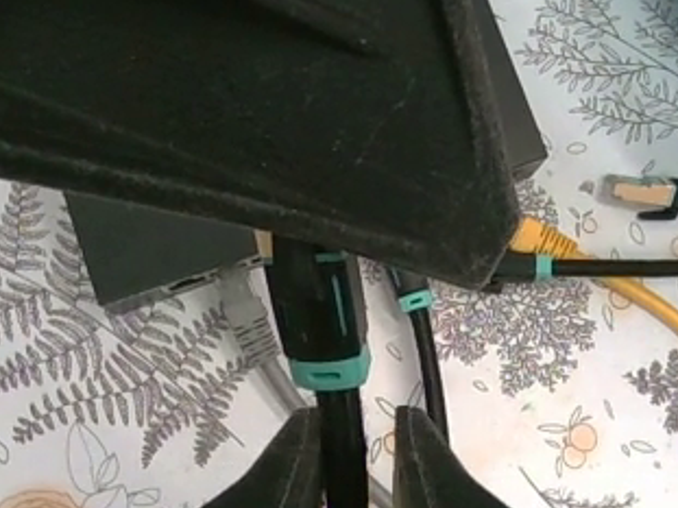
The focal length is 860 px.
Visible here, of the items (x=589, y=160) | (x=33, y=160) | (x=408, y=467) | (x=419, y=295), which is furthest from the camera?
(x=589, y=160)

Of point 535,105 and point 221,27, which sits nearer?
point 221,27

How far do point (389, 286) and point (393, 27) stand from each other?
0.707 feet

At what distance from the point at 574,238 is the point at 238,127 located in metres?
0.238

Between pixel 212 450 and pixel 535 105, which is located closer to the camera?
pixel 212 450

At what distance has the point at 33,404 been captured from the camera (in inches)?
11.67

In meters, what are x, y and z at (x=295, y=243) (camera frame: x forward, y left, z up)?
(0.113, 0.006, 0.001)

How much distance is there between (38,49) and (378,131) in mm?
38

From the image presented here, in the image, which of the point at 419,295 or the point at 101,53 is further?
the point at 419,295

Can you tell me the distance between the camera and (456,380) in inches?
11.86

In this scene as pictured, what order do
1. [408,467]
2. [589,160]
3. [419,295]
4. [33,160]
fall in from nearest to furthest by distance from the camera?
[33,160]
[408,467]
[419,295]
[589,160]

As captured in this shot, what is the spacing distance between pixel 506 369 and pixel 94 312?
147 millimetres

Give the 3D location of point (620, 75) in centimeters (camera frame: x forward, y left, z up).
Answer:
(32.5, -10.6, 6.7)

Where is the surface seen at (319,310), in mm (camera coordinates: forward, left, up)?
(118, 3, -8)

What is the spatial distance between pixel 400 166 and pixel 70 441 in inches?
8.96

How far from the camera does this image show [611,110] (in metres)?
0.322

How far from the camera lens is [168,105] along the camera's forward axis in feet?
0.299

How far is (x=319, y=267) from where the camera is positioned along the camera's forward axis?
0.115 meters

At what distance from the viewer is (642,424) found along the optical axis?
11.79 inches

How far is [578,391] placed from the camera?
0.301m

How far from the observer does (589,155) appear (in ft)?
1.045

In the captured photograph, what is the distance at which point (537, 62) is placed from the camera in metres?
0.325

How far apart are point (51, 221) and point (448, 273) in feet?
0.750
